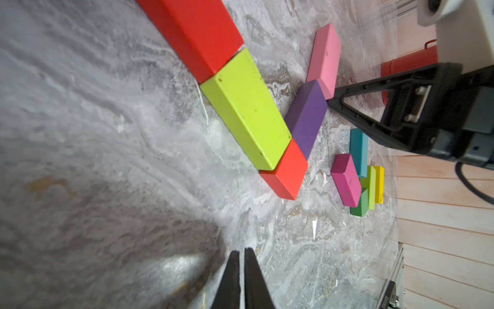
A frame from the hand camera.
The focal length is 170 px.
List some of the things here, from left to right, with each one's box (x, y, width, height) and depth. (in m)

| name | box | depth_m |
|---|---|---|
| red block | [137, 0, 107, 83] | 0.074 |
| lime green block | [200, 48, 92, 122] | 0.087 |
| red block | [260, 139, 48, 61] | 0.113 |
| purple block | [285, 80, 43, 80] | 0.130 |
| pink block | [307, 24, 34, 76] | 0.152 |
| pink block | [331, 154, 31, 53] | 0.183 |
| green block | [350, 188, 19, 29] | 0.227 |
| green block | [360, 166, 16, 44] | 0.249 |

